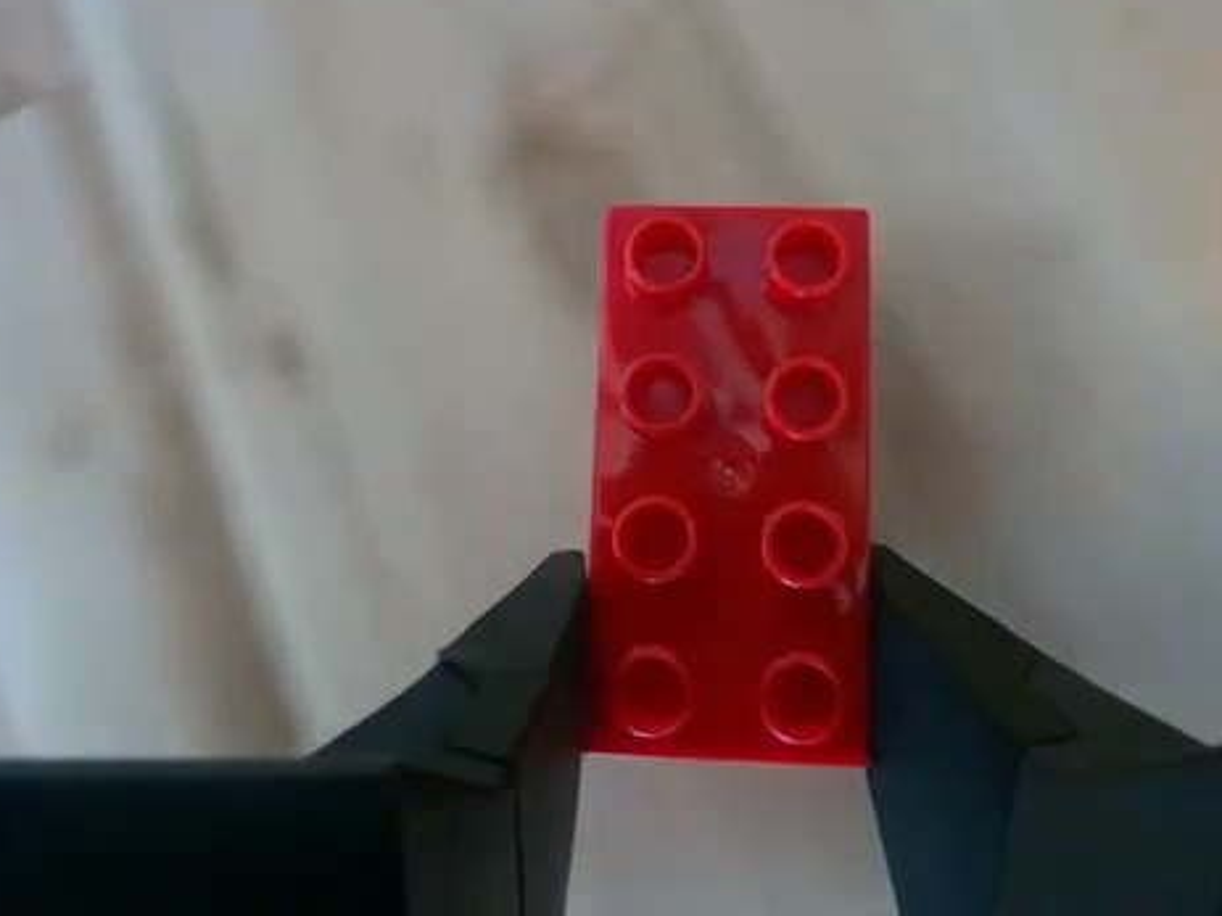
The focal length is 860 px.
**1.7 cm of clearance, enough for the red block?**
No

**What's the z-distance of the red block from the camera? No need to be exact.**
Approx. 10 cm

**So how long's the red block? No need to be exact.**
Approx. 6 cm

